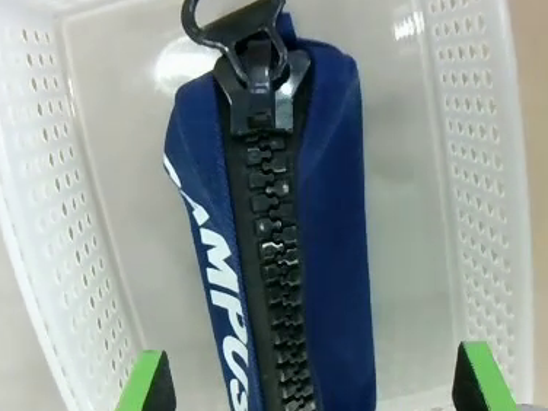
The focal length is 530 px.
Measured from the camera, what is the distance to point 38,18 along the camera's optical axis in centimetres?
22.8

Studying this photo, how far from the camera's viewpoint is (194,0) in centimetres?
19.5

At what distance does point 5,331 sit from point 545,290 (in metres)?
0.333

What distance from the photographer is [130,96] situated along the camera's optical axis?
260 mm

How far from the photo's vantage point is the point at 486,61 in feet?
0.667

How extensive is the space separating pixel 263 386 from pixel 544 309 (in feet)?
0.657

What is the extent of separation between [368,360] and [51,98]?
0.659ft

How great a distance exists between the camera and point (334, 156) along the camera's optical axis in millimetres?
194

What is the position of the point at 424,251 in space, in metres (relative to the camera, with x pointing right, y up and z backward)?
(0.083, -0.025, -0.283)

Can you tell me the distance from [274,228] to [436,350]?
17.2cm

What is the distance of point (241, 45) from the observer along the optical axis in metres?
0.185

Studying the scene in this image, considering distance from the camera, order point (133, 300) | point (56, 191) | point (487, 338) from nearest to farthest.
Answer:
point (56, 191) < point (487, 338) < point (133, 300)

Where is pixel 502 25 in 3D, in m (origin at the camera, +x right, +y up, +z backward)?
(0.089, 0.071, -0.186)

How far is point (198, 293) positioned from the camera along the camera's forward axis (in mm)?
285

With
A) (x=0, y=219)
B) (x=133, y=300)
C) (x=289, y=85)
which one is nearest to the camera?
(x=289, y=85)

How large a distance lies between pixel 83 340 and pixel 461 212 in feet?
0.656

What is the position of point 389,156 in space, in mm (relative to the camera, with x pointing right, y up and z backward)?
(60, 26, -270)

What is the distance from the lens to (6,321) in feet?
0.943

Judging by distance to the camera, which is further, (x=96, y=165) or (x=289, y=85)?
(x=96, y=165)

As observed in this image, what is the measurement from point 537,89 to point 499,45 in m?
0.093

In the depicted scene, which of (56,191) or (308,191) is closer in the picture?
(308,191)

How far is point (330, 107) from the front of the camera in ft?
0.612
